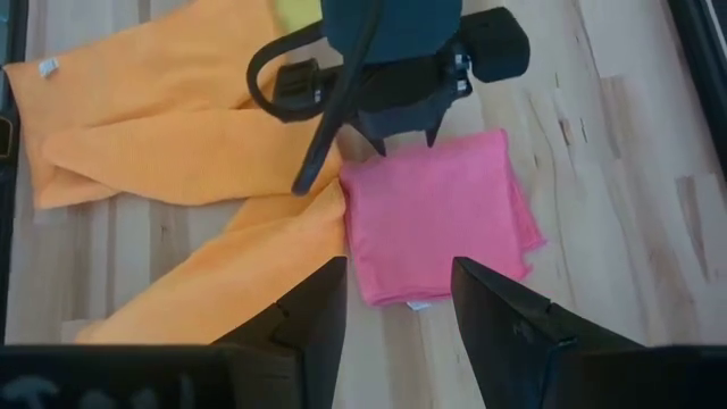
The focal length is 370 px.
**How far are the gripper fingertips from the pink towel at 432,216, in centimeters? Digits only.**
26.0

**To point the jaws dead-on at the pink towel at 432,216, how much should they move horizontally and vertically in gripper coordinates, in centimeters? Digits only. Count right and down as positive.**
[5.5, 8.1]

